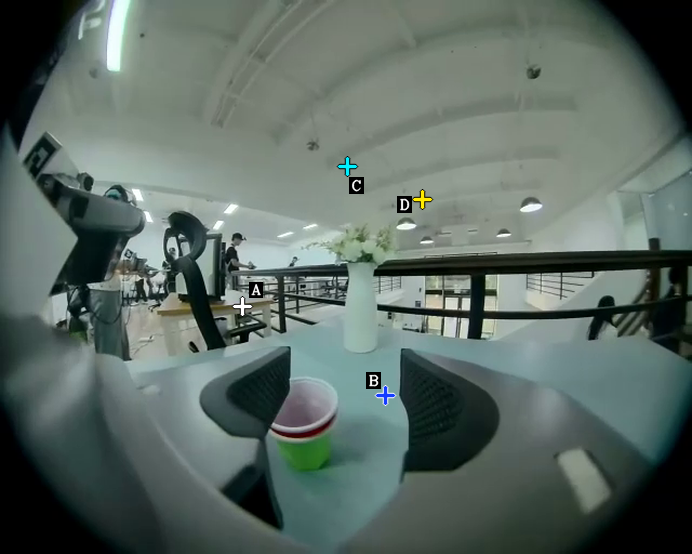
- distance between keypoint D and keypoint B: 5.43 metres.
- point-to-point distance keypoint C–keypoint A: 3.85 metres.
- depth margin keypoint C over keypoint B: 3.34 metres.
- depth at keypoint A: 1.04 metres.
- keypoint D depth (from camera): 4.57 metres.
